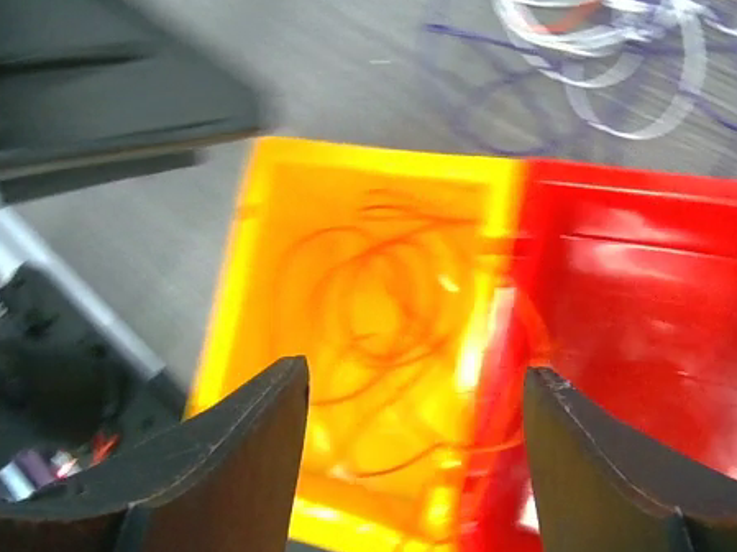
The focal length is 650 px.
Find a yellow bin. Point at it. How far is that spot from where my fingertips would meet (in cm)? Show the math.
Where the fingertips would meet: at (412, 384), depth ≈ 14.9 cm
Yellow bin: at (365, 258), depth ≈ 34.2 cm
Ahead = object depth - fingertip depth = 34.2 - 14.9 = 19.3 cm
Right of the fingertips ≈ -2.9 cm
Down from the fingertips ≈ -4.3 cm
Straight-line distance = √(ahead² + right² + down²) = √(19.3² + (-2.9)² + (-4.3)²) = 20.0 cm
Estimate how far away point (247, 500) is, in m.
0.10
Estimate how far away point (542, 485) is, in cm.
12.7
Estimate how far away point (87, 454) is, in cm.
37.0
